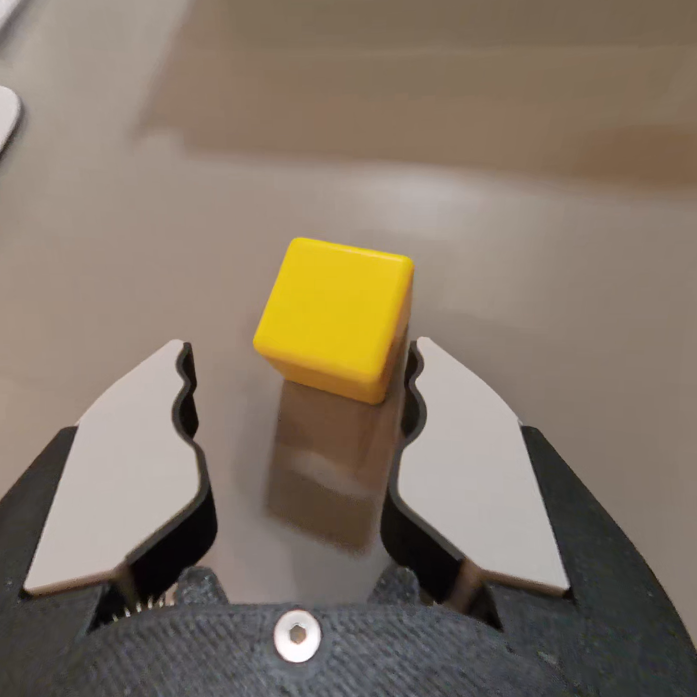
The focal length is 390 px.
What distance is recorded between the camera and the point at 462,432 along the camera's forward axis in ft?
0.295

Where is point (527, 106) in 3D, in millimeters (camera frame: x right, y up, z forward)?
(74, 104, 186)

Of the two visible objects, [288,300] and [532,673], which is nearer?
[532,673]

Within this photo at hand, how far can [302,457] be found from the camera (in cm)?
14.7

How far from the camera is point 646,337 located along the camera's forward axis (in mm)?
150

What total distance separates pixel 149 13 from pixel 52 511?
31.0 cm

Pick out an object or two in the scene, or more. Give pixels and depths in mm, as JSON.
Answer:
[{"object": "grey table", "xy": [543, 259], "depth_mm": 163}, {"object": "yellow cube", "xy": [334, 317], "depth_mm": 120}]

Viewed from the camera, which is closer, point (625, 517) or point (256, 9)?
point (625, 517)

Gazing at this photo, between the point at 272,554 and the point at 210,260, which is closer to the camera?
the point at 272,554

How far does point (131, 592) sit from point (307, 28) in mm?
268

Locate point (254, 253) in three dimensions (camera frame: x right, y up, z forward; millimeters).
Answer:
(-46, 43, 179)

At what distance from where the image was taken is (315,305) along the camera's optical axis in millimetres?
122

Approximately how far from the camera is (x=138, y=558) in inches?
2.23

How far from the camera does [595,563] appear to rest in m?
0.066

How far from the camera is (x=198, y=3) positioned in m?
0.240

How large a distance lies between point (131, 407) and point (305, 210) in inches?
5.00

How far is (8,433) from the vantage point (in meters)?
0.162

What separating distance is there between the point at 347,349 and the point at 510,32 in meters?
0.185
